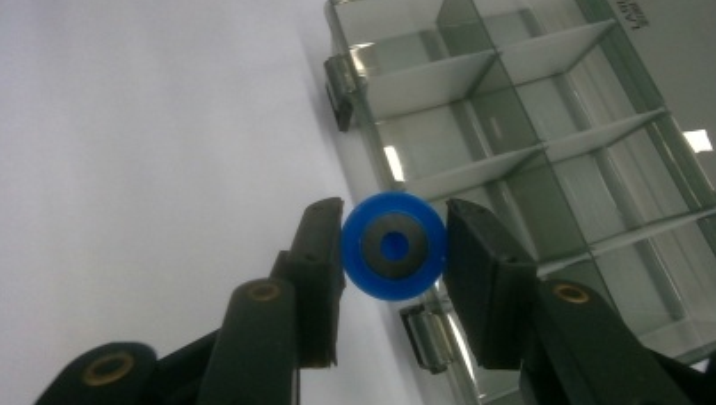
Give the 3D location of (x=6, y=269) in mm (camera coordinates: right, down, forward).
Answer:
(-157, 30, 170)

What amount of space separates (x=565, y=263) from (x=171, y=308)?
0.548ft

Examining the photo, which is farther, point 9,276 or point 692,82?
point 692,82

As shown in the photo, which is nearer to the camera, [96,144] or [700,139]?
[96,144]

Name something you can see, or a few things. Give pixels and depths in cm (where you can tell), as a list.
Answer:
- small blue ring (393, 247)
- box (551, 150): 17.1 cm

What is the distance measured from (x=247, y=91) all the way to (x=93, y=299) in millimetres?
122

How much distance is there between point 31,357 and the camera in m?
0.162

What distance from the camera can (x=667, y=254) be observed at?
194mm

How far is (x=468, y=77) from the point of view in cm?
18.5

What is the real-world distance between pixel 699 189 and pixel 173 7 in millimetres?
273

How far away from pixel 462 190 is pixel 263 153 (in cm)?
10.2

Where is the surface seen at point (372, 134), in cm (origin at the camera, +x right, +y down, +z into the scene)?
(0.6, -2.8, 15.8)

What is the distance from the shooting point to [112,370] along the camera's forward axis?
0.181 feet

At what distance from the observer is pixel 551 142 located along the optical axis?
0.161 m

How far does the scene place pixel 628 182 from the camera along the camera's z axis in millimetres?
203

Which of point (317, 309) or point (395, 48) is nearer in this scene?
point (317, 309)

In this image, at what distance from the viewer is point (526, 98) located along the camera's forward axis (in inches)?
8.38

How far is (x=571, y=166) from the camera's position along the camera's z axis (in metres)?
0.203
